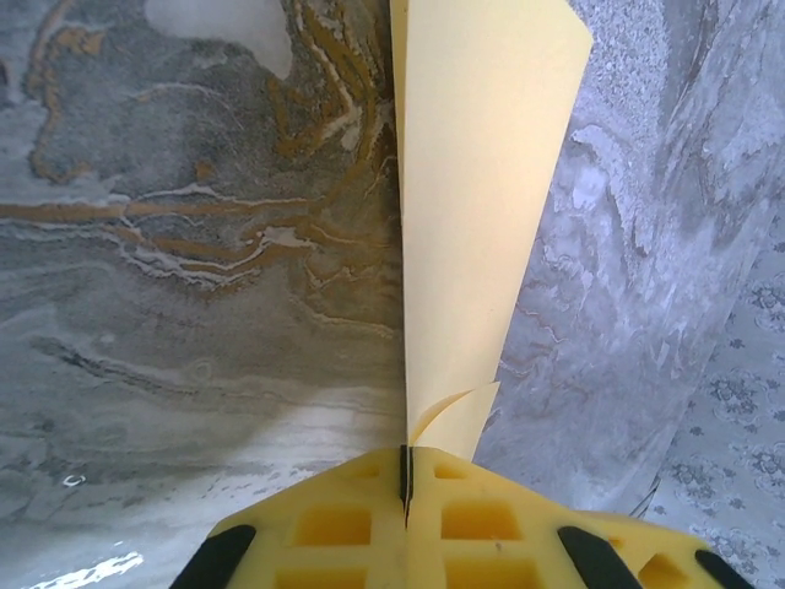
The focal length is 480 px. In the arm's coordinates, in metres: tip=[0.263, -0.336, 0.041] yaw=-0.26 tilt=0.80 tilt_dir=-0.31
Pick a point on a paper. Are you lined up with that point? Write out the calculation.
Paper: pixel (486, 73)
Going straight down, the gripper lands at: (320, 411)
Error right in the image ≈ 0.050 m
Error up in the image ≈ 0.068 m
Image right, in the arm's axes = (cos(yaw), sin(yaw)) = (cos(-0.26), sin(-0.26)) = (0.966, -0.257)
Image up, in the arm's axes = (-sin(yaw), cos(yaw)) = (0.257, 0.966)
Move = error right · image right + error up · image up = 0.050 · (0.966, -0.257) + 0.068 · (0.257, 0.966) = (0.066, 0.053) m
New position = tip + move = (0.263, -0.336) + (0.066, 0.053) = (0.329, -0.283) m
Length of the move = √(0.066² + 0.053²) = 0.085 m
Lined up (within 0.02 m)? 0.085 ≥ 0.02, so no
